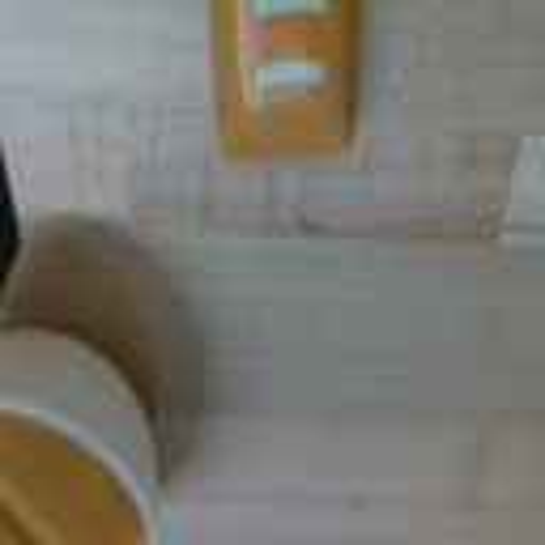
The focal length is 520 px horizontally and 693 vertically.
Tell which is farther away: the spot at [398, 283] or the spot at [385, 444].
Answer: spot at [385, 444]
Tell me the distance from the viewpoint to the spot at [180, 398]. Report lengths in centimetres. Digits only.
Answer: 23.3
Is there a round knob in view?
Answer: no
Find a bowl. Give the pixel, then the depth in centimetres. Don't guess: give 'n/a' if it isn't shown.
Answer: [65, 449], 19.6 centimetres
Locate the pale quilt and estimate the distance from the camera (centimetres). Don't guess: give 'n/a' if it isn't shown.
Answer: n/a
